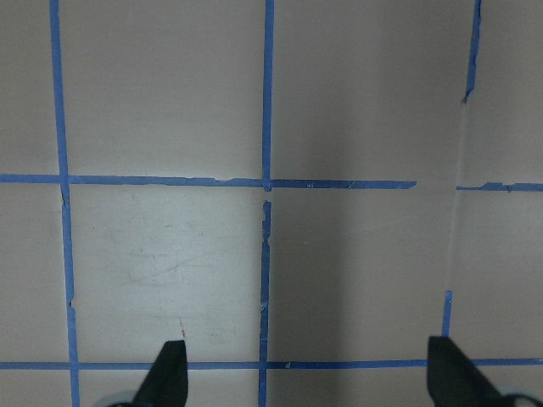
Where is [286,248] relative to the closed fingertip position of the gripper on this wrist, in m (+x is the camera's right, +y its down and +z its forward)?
(0.003, -0.004, 0.331)

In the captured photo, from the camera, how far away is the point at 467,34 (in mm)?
464

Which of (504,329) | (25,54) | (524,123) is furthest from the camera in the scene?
(504,329)

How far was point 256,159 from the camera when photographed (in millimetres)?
473

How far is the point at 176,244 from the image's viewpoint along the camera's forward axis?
0.483 m

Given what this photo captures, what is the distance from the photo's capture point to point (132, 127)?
0.460 metres

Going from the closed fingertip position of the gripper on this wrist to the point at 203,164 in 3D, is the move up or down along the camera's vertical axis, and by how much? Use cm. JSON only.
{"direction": "up", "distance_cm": 10.7}

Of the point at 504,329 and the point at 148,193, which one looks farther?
the point at 504,329

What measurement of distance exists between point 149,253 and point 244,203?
0.433 ft

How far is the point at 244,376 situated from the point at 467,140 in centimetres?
41.1

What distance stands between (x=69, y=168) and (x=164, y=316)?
21.4 cm

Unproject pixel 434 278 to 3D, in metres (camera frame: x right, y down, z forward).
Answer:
(0.208, 0.095, 0.509)

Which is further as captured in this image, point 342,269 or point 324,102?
point 342,269

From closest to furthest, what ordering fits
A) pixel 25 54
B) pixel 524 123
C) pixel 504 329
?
pixel 25 54 → pixel 524 123 → pixel 504 329

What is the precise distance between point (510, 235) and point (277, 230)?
0.301 m

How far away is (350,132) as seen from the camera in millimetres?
474

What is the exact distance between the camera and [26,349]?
0.493m

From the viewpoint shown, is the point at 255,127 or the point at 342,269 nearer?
the point at 255,127

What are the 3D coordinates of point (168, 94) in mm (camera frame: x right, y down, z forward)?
(-122, -128, 456)

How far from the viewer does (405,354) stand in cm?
52.3

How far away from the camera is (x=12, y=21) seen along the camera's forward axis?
0.435 meters

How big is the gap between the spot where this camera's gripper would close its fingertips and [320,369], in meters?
0.396

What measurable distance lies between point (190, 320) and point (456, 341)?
1.157 feet

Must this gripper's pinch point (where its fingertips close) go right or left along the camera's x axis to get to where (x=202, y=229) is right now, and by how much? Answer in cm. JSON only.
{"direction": "left", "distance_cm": 10.0}

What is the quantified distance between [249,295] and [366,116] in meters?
0.264

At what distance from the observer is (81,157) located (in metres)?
0.462

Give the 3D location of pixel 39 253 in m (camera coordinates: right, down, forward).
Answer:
(-0.284, 0.059, 0.476)
